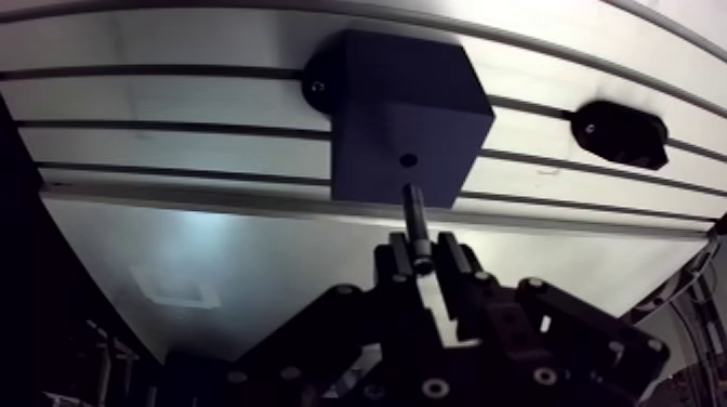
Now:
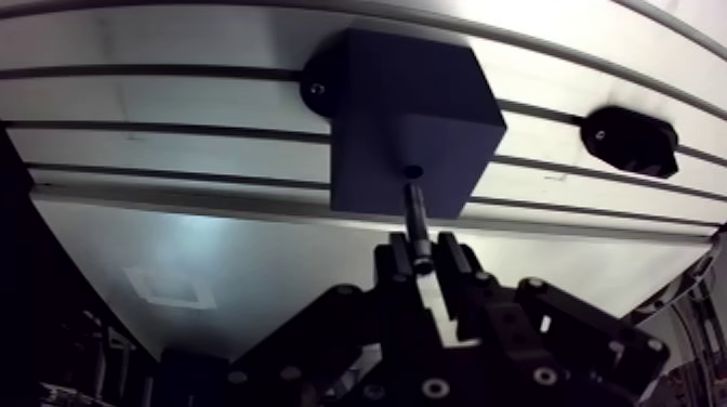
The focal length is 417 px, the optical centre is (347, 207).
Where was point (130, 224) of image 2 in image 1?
[137, 222]
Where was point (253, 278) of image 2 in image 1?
[257, 276]
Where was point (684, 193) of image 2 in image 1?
[675, 186]
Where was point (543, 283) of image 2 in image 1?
on the gripper
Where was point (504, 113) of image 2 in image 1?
[495, 108]
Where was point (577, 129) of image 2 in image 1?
[567, 123]
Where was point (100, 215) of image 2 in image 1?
[107, 214]
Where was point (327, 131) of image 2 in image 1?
[327, 128]
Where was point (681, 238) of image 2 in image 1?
[677, 234]
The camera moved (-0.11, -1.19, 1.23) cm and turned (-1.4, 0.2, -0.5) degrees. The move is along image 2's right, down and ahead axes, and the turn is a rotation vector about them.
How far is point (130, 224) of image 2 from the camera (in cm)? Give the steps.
Same point in image 1: (137, 222)
Lens distortion: too large to triangulate
Estimated depth ≈ 33.4 cm
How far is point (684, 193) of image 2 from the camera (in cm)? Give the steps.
Same point in image 1: (675, 186)
Lens distortion: too large to triangulate
Estimated depth ≈ 33.1 cm
